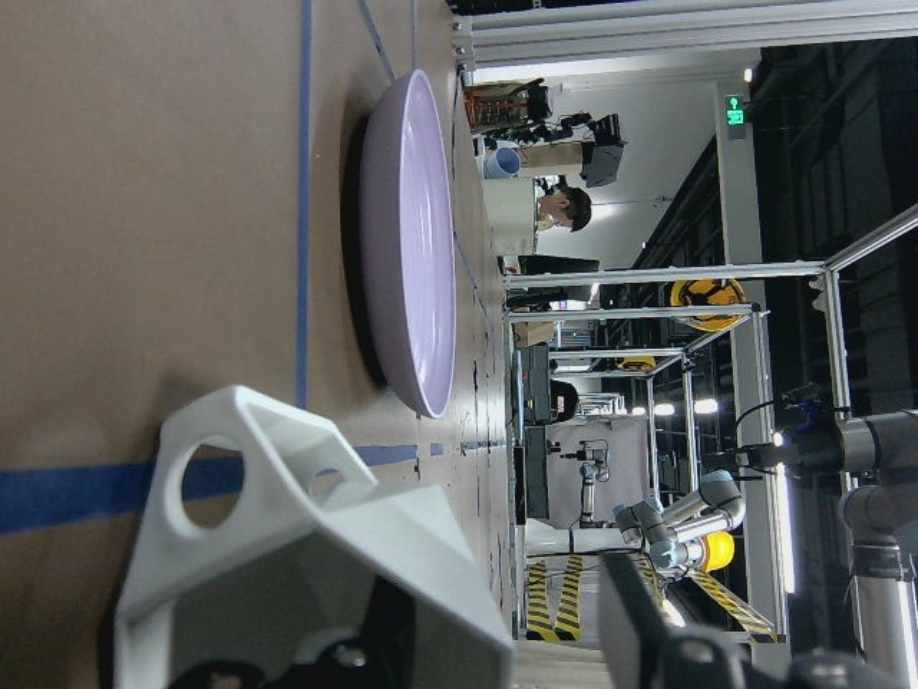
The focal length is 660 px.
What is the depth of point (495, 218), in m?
1.581
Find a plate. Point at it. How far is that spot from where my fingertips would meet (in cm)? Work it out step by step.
Where the fingertips would meet: pixel (514, 585), depth ≈ 16.0 cm
Plate: pixel (399, 297), depth ≈ 29.8 cm
Forward = object depth - fingertip depth = 29.8 - 16.0 = 13.8 cm
Right of the fingertips ≈ -4.1 cm
Down from the fingertips ≈ -7.9 cm
Straight-line distance = √(forward² + right² + down²) = √(13.8² + (-4.1)² + (-7.9)²) = 16.4 cm
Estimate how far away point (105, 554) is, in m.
0.127
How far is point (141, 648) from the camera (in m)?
0.127
